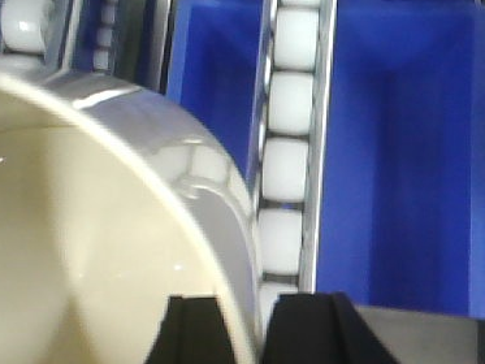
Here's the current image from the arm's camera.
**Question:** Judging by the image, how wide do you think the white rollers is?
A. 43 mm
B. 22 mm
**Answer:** B. 22 mm

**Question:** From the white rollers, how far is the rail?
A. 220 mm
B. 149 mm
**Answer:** B. 149 mm

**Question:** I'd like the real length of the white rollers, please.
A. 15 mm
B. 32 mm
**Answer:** B. 32 mm

